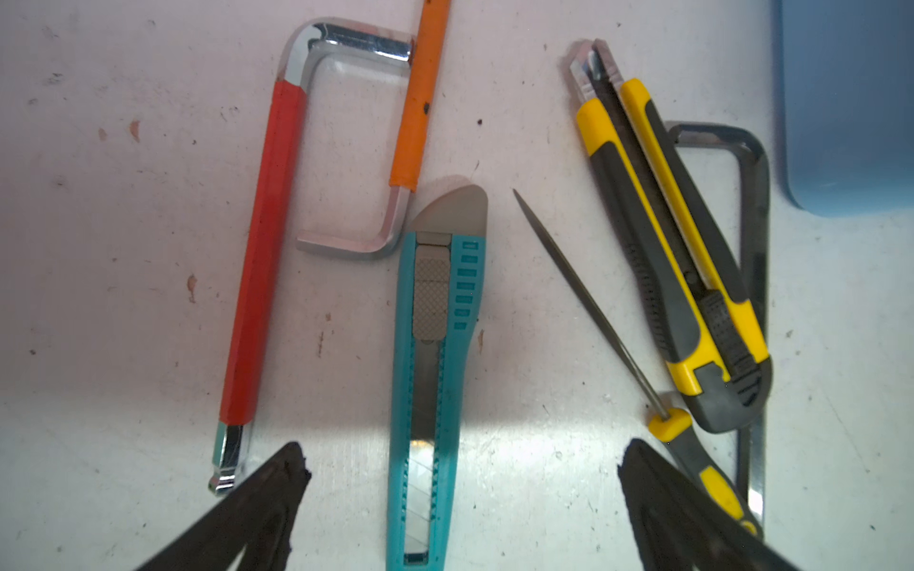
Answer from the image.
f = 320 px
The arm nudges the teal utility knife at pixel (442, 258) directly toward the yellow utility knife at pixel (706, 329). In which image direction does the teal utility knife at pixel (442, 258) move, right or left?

Right

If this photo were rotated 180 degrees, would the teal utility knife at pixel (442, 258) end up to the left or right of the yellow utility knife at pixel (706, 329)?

Right

